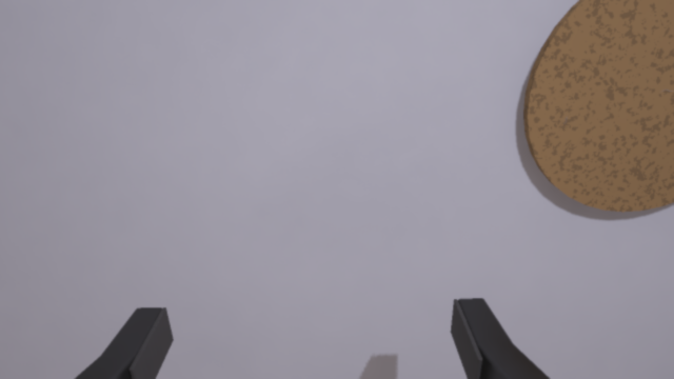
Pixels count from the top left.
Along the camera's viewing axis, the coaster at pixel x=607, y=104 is 15 centimeters out.
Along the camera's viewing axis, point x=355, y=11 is 15 centimeters out.
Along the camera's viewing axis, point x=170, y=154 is 16 centimeters out.
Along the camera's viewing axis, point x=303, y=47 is 15 centimeters out.
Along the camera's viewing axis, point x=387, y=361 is 20 centimeters out.
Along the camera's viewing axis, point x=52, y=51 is 15 centimeters out.
